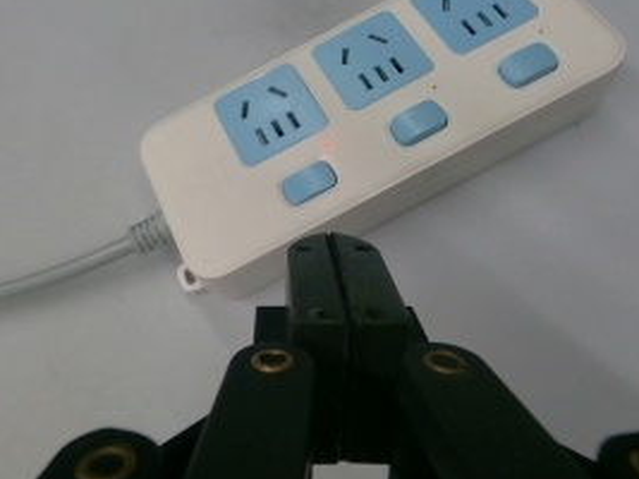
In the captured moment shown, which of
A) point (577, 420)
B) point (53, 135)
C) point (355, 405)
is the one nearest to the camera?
point (355, 405)

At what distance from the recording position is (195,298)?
0.198 meters

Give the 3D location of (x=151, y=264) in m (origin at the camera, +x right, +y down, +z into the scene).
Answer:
(-0.068, 0.010, 0.206)

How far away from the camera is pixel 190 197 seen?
0.181 m

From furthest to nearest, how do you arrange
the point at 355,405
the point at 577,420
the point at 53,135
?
the point at 53,135, the point at 577,420, the point at 355,405

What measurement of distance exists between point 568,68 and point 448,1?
5.0 cm

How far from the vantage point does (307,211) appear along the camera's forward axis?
0.569 feet

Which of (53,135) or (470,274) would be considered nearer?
(470,274)

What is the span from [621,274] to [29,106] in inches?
10.38

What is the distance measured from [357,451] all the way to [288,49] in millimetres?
196

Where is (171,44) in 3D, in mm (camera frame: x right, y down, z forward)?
(-72, -95, 246)

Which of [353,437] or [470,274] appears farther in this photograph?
[470,274]

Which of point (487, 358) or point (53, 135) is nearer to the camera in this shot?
point (487, 358)

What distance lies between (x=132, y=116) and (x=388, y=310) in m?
0.195

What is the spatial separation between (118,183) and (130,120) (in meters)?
0.032

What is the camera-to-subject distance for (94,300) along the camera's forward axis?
0.203 m

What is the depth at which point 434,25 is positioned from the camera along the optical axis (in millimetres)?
193

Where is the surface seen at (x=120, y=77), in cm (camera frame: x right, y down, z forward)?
(-9.6, -7.8, 24.4)

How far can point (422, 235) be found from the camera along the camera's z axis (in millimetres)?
194

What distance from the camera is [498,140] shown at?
182 millimetres

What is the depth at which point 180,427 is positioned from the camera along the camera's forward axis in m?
0.181

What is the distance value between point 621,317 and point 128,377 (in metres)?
0.171

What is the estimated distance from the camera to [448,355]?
74 millimetres
